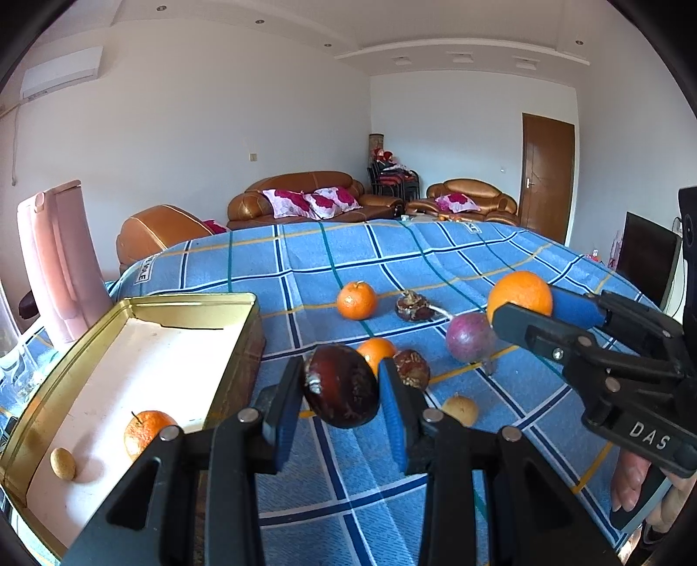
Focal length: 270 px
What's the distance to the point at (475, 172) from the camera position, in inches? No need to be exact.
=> 133
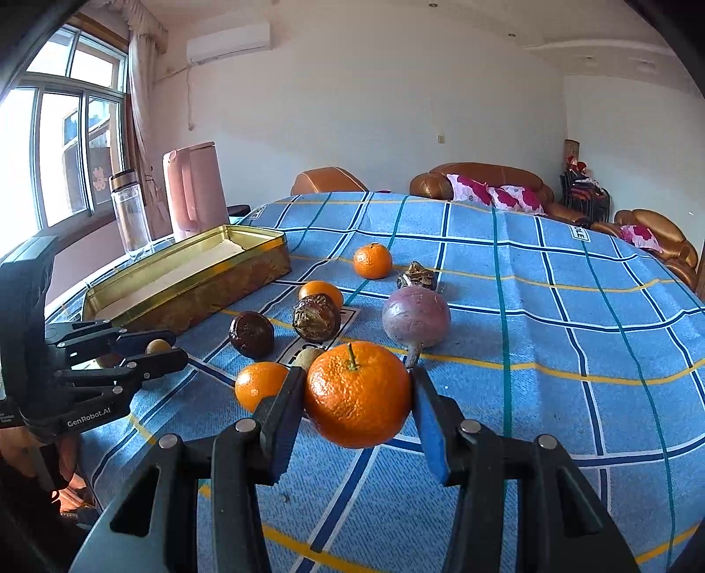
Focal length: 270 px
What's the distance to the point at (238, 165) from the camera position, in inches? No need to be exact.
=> 84
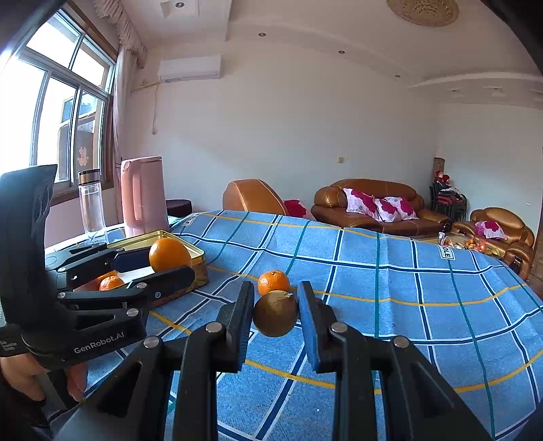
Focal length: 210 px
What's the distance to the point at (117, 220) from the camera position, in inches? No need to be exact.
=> 75
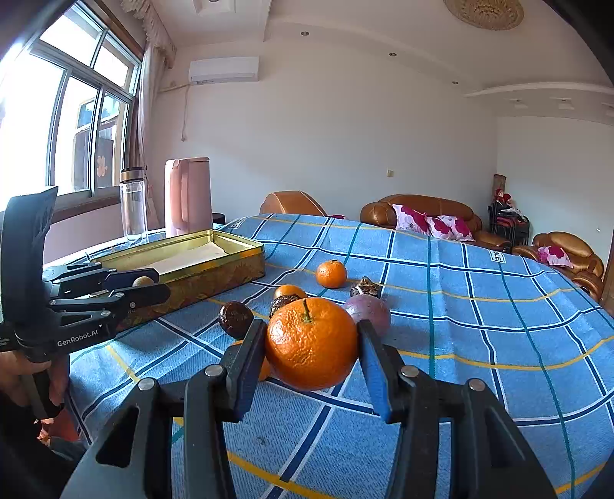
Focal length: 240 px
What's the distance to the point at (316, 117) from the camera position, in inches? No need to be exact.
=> 92
